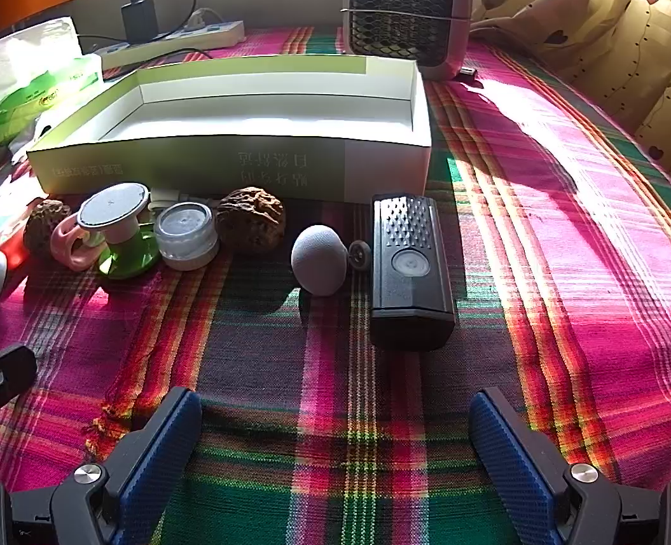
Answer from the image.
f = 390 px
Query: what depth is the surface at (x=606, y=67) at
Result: about 53.4 centimeters
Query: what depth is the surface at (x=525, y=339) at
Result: about 13.5 centimeters
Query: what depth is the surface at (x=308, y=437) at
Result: about 11.2 centimeters
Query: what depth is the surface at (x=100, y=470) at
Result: about 6.5 centimeters
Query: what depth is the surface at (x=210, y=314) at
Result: about 14.5 centimeters
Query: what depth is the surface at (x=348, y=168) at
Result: about 17.6 centimeters
